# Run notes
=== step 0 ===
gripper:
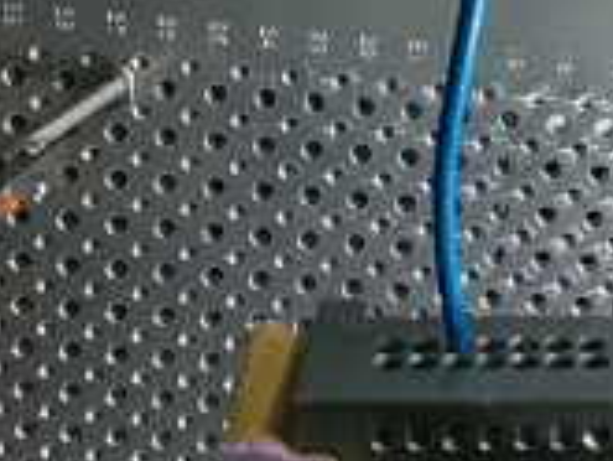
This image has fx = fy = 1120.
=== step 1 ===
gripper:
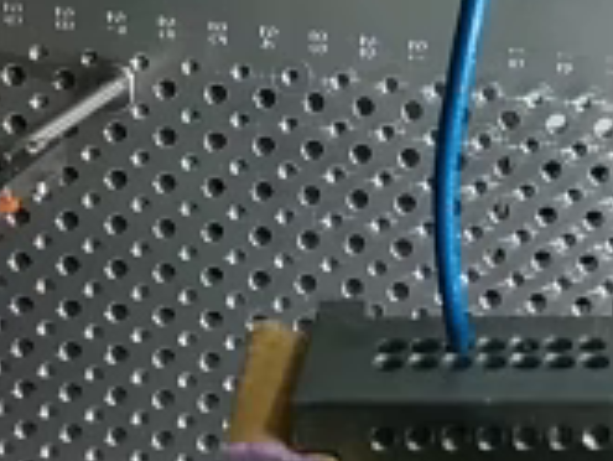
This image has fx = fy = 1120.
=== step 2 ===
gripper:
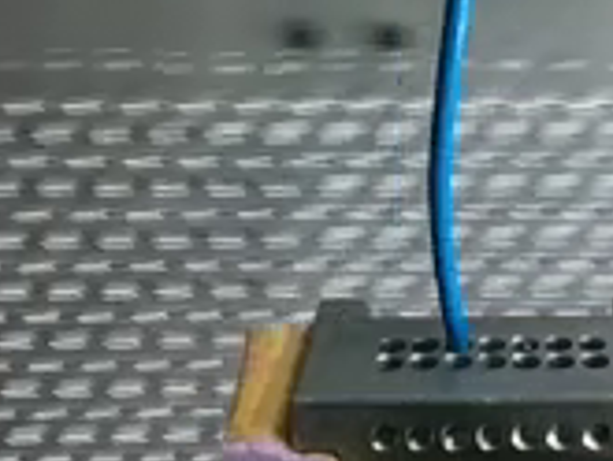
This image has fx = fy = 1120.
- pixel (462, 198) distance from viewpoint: 0.409 m
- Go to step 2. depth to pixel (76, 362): 0.451 m
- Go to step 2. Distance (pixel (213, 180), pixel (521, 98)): 0.116 m
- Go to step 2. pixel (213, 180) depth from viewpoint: 0.418 m
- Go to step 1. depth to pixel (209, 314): 0.506 m
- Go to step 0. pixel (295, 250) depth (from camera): 0.487 m
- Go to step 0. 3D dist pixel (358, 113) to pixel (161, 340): 0.136 m
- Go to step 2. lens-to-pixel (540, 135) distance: 0.397 m
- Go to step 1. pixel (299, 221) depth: 0.483 m
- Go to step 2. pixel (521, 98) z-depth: 0.393 m
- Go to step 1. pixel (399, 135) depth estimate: 0.463 m
